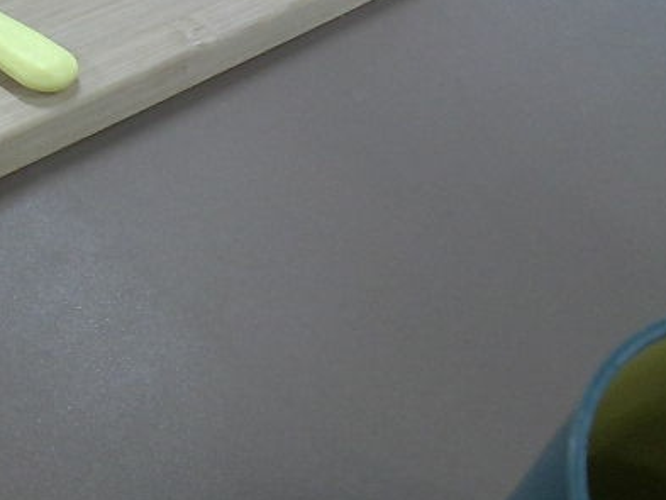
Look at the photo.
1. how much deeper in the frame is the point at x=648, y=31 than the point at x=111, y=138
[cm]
10.7 cm.
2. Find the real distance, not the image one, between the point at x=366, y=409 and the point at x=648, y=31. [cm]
26.1 cm.
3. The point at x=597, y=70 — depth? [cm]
35.9 cm.
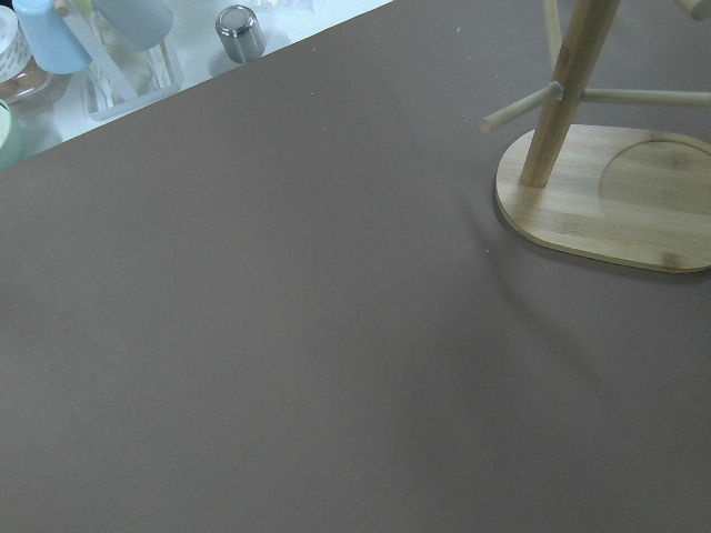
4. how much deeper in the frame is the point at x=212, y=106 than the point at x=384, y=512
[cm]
17.4 cm.
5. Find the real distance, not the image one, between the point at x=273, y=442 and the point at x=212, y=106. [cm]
36.4 cm.
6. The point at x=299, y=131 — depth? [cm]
54.0 cm.
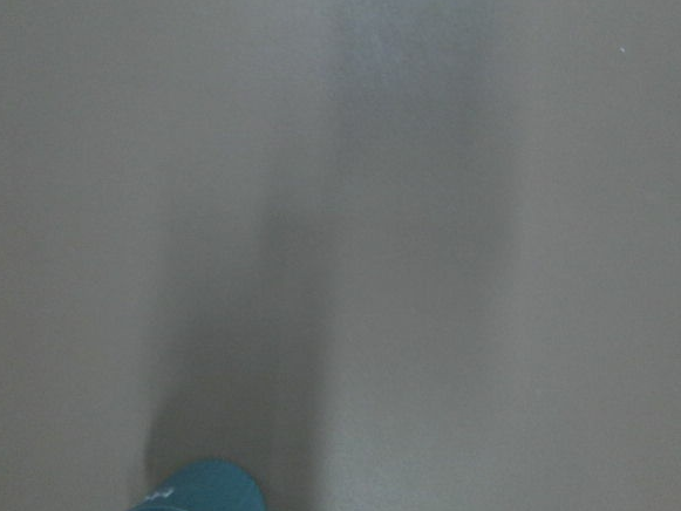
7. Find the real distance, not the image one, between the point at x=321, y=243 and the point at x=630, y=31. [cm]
26.5 cm.
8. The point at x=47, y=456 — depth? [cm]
37.1 cm.
